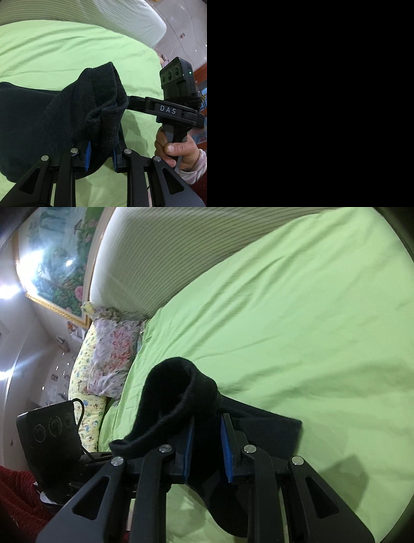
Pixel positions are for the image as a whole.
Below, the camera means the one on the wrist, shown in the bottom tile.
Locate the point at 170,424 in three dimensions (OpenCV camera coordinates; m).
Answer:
(-0.025, 0.034, 0.112)

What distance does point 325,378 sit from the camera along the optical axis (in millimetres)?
123

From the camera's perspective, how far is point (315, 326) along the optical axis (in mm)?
145

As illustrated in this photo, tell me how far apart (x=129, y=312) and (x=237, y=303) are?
1.870 feet

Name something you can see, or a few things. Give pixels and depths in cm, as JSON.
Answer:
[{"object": "striped headboard", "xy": [165, 266], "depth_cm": 37.4}]

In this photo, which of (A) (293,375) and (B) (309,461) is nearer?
(B) (309,461)

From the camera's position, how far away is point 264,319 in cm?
21.3

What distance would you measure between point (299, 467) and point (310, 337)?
0.144 meters

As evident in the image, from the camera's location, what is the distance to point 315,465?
0.329ft

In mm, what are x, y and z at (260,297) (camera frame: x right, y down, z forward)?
(92, -132, 228)

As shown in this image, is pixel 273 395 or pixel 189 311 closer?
pixel 273 395

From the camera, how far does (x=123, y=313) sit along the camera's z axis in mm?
628

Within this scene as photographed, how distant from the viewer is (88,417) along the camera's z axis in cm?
59.2

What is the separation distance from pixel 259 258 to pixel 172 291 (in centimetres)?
32.9

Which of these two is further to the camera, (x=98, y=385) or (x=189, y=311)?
(x=98, y=385)

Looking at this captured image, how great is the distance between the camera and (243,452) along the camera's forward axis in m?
0.076

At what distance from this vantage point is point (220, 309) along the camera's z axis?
29.4 centimetres

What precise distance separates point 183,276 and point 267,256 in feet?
0.884
